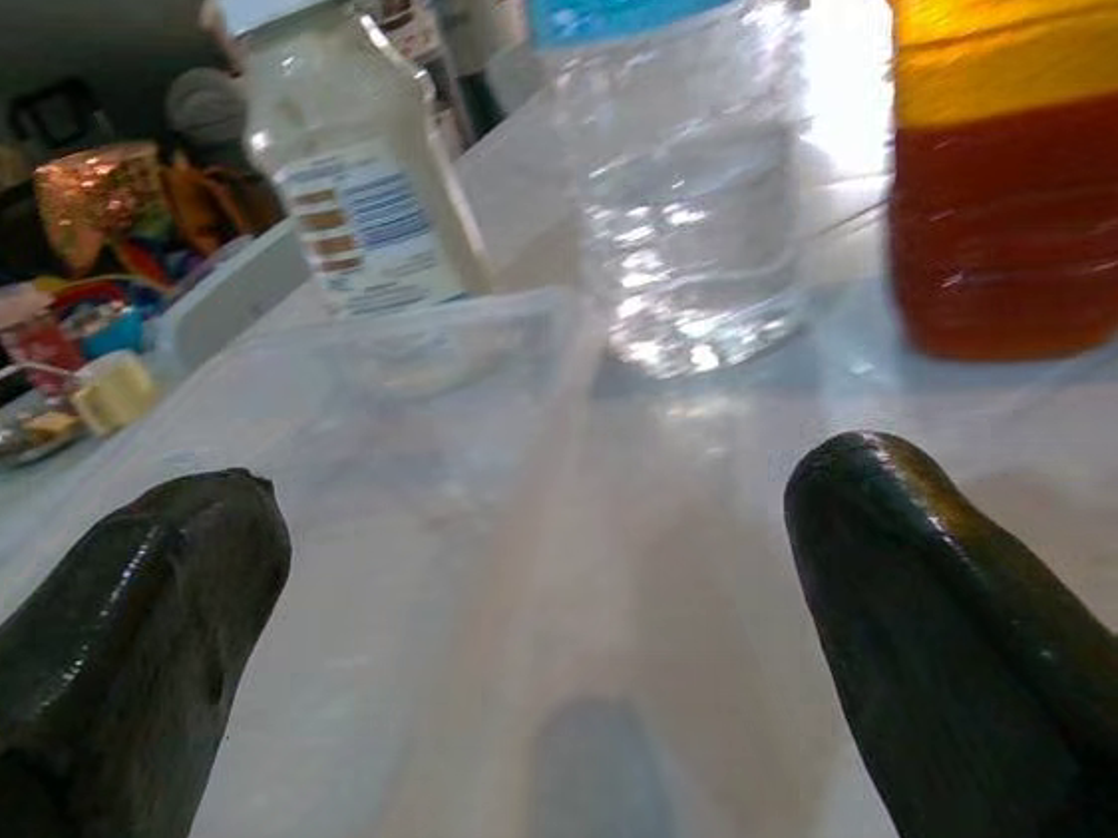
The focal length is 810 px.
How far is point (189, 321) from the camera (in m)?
0.87
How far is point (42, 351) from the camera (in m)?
1.18
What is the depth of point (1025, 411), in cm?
18.2
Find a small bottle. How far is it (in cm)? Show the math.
Pixel: (343, 160)
Endpoints: (254, 163), (433, 108)
Size in the image = √((433 - 254)² + (163 - 108)²) = 187 px
Real size ≈ 5.7 cm
Distance = focal length · real size / size in the image = 810 · 5.7 / 187 = 24.7 cm
